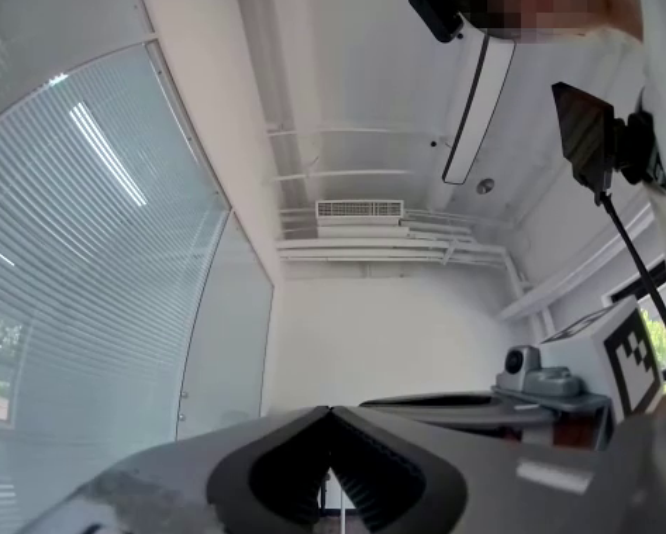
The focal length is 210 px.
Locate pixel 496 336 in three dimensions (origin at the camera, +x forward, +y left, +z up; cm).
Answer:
(251.4, -234.3, -91.5)

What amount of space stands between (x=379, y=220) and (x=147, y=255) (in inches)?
78.63

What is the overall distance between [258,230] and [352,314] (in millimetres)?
1346

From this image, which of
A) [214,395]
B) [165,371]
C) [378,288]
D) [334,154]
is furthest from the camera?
[378,288]

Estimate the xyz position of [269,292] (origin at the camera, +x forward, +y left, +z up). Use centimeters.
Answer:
(212.5, 65.6, -25.6)

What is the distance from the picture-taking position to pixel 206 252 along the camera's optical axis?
3.321 feet

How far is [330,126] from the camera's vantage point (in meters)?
1.729

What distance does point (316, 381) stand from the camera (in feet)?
6.280

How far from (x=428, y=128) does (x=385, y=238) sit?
1.154 metres

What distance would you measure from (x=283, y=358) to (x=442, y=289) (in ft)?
7.312

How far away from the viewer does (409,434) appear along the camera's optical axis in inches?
2.39

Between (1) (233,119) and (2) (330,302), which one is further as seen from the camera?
(2) (330,302)

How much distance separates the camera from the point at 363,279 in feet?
8.473

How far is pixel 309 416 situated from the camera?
0.084 metres

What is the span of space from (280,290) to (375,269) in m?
1.201

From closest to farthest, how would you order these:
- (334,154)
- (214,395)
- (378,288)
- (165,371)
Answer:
(165,371), (214,395), (334,154), (378,288)

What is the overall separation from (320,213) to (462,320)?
2.262 meters

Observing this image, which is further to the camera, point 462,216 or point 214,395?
point 462,216

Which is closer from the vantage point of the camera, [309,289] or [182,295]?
[182,295]

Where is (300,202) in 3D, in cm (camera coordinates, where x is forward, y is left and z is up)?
(242.6, 36.9, 75.6)

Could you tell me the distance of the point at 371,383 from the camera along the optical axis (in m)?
1.984

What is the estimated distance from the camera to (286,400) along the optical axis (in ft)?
5.832

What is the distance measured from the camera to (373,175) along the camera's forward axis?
7.162 ft
